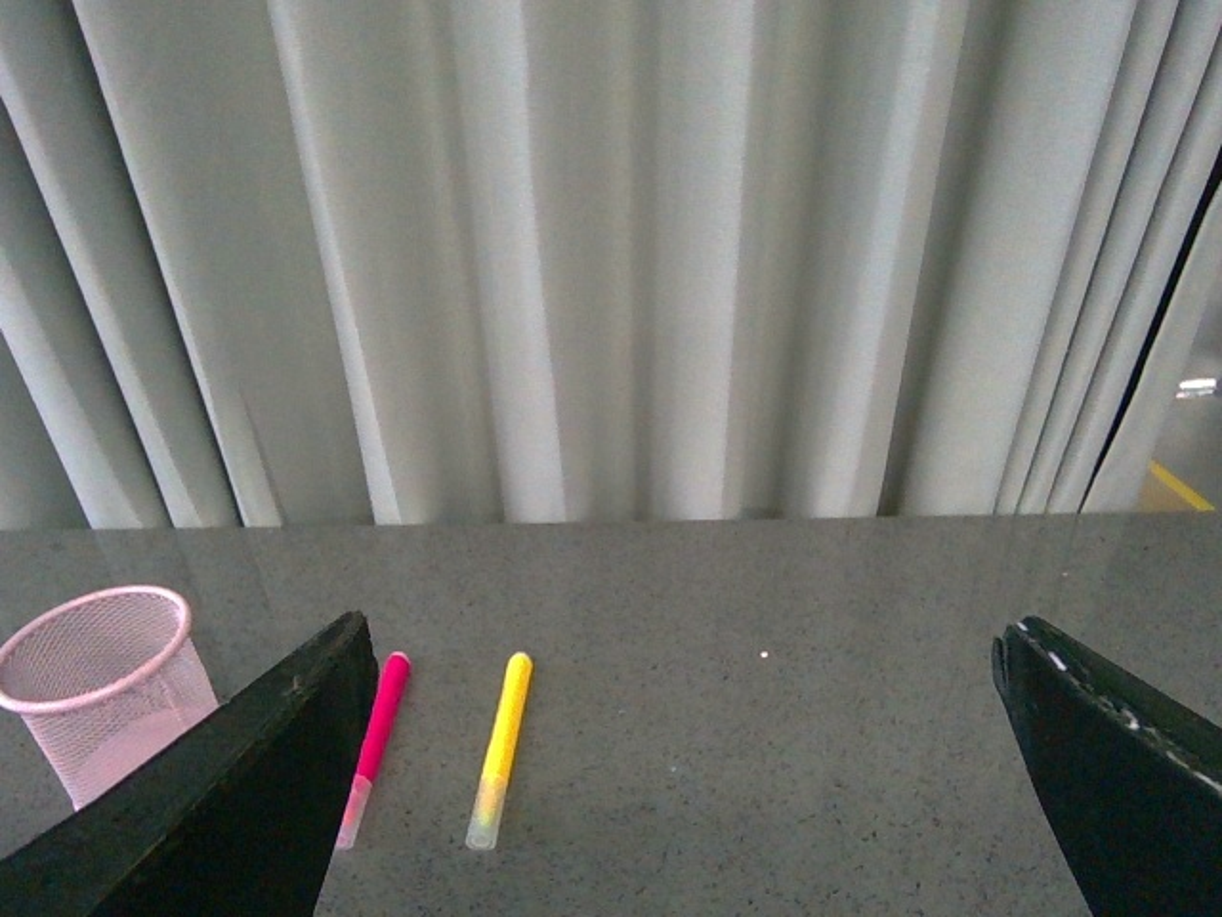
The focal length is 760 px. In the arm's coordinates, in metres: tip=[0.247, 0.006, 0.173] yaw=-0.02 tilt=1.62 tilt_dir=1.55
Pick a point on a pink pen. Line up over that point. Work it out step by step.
Pink pen: at (396, 669)
Going straight down, the gripper lands: below the picture
Gap right in the picture ~ -0.158 m
Gap up in the picture ~ 0.303 m
Picture right, in the arm's axes = (cos(yaw), sin(yaw)) = (cos(-0.02), sin(-0.02)) = (1.000, -0.020)
Picture up, in the arm's axes = (-sin(yaw), cos(yaw)) = (0.020, 1.000)
Move = gap right * picture right + gap up * picture up = -0.158 * (1.000, -0.020) + 0.303 * (0.020, 1.000) = (-0.152, 0.306) m
Goal = tip + move = (0.247, 0.006) + (-0.152, 0.306) = (0.095, 0.312) m
Distance to move = sqrt((-0.152)**2 + 0.306**2) = 0.342 m
Already lined up (within 0.02 m)? 0.342 >= 0.02, so no
